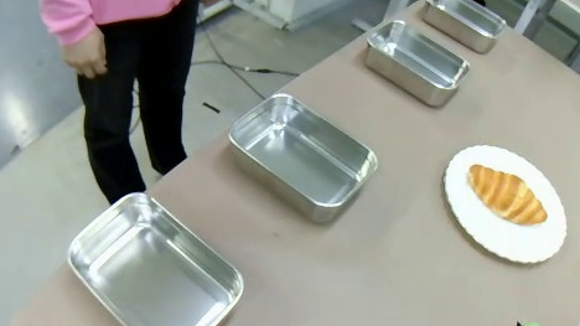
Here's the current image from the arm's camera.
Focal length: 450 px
What's your best estimate of how long the croissant is?
Options: 3.1 centimetres | 13.4 centimetres | 6.5 centimetres | 27.9 centimetres
=> 13.4 centimetres
Say the depth of the container at pixel (x=309, y=161).
Options: 155.2 centimetres | 64.1 centimetres | 99.8 centimetres
=> 64.1 centimetres
What's the camera depth reading for the croissant?
Options: 68.2 centimetres | 105.7 centimetres
=> 68.2 centimetres
